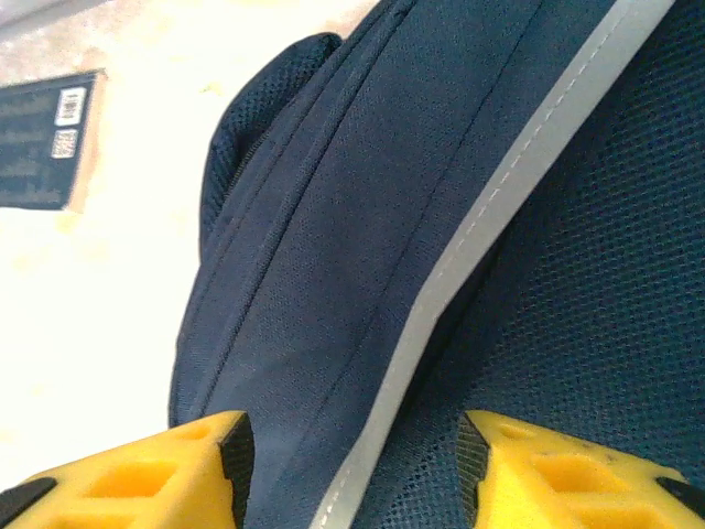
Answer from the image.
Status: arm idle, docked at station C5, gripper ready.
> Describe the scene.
A dark navy fabric item, which looks like a bag, fills much of the view, with a grey stitched strip running diagonally across it and mesh material on the right. Two yellow gripper fingers with black pads reach in from the bottom. On the pale surface at the left is part of a dark item with a barcode and a square code printed on it.
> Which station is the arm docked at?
The arm is docked at station C5.
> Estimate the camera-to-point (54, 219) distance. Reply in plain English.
Somewhere near 38.7 cm.
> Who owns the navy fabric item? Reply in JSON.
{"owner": null, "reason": "The photo can't show who owns it."}
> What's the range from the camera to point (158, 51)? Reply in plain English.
It's roughly 36.0 cm from the lens.
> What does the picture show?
It shows a close view of a navy fabric item with a grey strip and mesh, with yellow gripper fingers in front and a dark printed item on the pale surface beside it.
